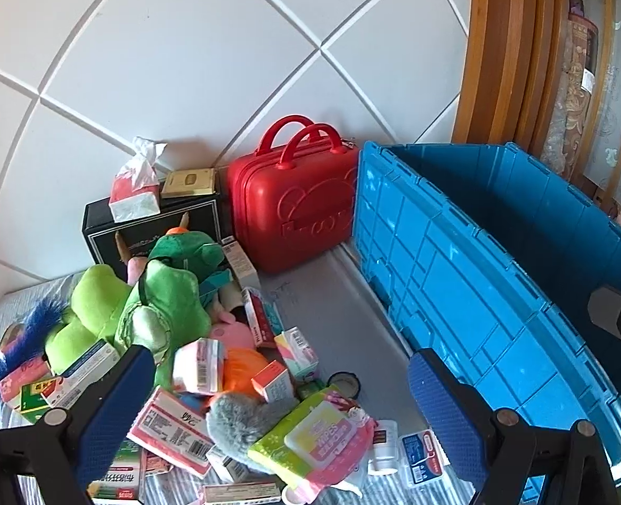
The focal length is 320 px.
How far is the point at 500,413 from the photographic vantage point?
0.073 m

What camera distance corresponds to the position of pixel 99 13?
37.0cm

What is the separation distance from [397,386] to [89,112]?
2.494 feet

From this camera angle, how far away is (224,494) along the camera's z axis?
31.4 cm

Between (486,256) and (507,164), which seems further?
(507,164)

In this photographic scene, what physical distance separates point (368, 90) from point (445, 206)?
50.3cm

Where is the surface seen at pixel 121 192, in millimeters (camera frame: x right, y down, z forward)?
(-327, -107, 486)

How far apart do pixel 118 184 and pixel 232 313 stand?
31.7 cm

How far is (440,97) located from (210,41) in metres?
0.669

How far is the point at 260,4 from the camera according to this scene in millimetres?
500

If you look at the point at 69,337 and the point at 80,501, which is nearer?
the point at 80,501

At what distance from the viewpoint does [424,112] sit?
2.775 feet

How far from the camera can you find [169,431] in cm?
33.3

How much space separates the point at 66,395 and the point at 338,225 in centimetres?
60.7

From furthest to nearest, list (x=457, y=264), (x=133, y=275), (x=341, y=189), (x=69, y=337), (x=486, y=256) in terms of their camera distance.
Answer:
1. (x=341, y=189)
2. (x=133, y=275)
3. (x=69, y=337)
4. (x=457, y=264)
5. (x=486, y=256)

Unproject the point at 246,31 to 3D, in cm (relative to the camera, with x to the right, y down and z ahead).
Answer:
(-11.5, -44.3, 52.6)

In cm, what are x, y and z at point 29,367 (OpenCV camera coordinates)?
(-45.3, 19.0, 35.1)

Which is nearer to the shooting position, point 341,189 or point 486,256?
point 486,256

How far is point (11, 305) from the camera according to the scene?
0.537 metres

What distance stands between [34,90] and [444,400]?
72.9 centimetres

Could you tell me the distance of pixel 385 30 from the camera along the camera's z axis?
0.639m

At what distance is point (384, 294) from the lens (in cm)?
53.7

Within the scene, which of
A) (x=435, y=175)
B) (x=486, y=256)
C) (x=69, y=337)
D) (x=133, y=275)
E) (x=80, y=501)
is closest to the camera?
(x=80, y=501)
